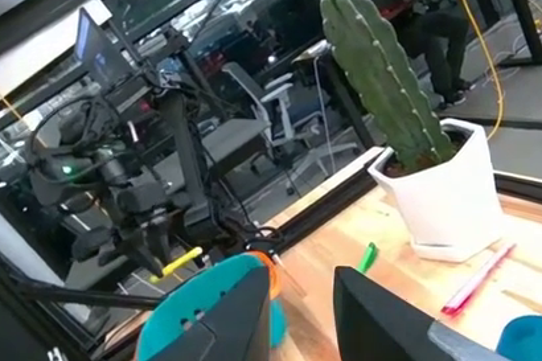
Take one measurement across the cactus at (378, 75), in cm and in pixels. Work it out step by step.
Actual size: about 6.5 cm
Opposite edges: (354, 88), (407, 61)
Size in the image = sqrt((407 - 354)^2 + (88 - 61)^2) = 59 px
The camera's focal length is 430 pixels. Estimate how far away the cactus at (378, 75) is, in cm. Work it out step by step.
Depth = focal length * actual size / size in the image = 430 * 6.5 / 59 = 47.4 cm
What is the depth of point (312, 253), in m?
0.774
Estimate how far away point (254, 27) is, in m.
3.686
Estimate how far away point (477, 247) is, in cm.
53.7
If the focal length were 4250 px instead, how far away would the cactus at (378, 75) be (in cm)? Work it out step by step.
Depth = focal length * actual size / size in the image = 4250 * 6.5 / 59 = 468.2 cm
